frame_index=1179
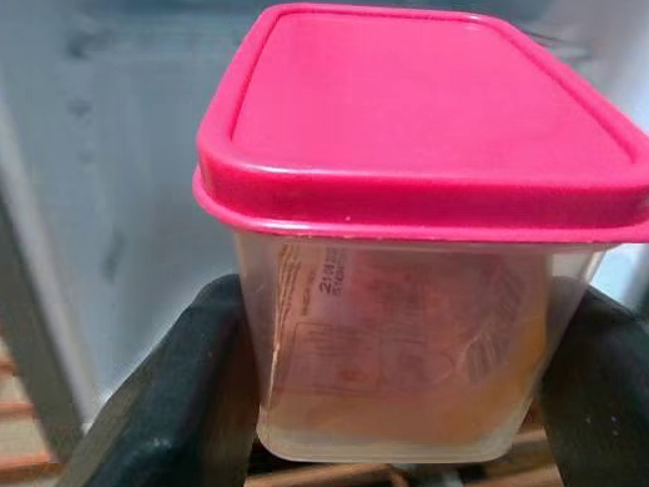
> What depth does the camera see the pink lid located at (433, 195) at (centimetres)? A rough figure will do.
6cm
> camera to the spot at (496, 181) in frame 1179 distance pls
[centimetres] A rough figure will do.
6cm
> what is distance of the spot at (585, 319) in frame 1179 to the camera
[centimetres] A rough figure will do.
8cm
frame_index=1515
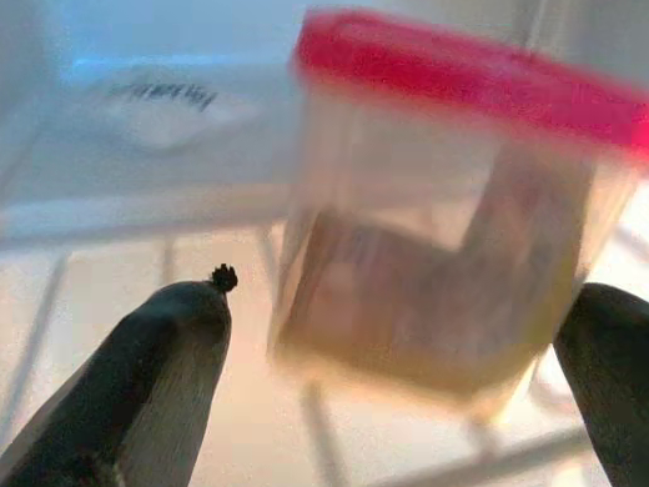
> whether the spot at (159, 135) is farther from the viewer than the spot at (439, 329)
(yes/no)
yes
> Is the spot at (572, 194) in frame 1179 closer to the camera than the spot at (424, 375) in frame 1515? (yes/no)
yes
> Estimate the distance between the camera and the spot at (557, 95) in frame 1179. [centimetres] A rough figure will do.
9cm
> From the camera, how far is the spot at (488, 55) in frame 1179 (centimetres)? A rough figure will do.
10cm
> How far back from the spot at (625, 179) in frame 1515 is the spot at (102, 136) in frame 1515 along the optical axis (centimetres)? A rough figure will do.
13cm
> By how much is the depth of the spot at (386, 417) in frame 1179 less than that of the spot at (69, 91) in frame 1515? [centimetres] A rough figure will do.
16cm
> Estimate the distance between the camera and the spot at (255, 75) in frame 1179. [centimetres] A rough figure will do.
9cm
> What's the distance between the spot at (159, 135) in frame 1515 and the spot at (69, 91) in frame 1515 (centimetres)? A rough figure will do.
7cm
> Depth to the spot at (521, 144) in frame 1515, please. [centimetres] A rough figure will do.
8cm
